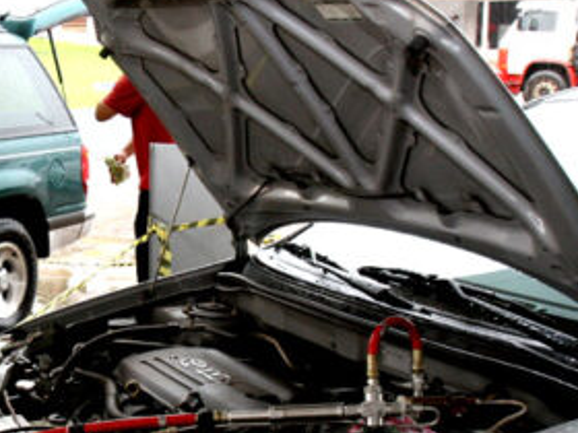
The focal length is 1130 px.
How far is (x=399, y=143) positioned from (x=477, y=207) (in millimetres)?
210

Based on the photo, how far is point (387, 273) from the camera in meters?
3.08

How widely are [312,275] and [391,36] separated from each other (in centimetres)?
113

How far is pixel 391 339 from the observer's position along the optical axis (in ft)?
8.91

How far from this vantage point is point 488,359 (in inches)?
97.4

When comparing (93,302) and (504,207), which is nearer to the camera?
(504,207)

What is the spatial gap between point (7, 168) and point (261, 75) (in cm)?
382

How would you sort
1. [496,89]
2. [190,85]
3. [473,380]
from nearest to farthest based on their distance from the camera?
[496,89] → [473,380] → [190,85]

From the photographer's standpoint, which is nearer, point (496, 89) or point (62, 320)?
point (496, 89)

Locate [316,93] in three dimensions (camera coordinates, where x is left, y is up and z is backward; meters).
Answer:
(-0.06, 0.28, -2.65)

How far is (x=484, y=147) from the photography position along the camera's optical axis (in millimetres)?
2230

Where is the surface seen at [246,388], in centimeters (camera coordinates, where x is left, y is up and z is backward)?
(10, -42, -277)

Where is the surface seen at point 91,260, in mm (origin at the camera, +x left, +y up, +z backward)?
(1540, -345, -8791)

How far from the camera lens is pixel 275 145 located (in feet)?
9.76

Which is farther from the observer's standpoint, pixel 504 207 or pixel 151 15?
pixel 151 15

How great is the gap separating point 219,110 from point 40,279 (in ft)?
16.9

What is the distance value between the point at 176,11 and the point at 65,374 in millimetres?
974

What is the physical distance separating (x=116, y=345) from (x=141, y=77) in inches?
29.9

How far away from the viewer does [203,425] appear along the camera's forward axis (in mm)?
2296

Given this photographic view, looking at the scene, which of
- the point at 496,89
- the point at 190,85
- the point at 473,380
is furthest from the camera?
the point at 190,85

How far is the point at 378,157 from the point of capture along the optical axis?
2.59m

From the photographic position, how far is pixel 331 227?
11.5 ft

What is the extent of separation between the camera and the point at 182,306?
3.37 meters
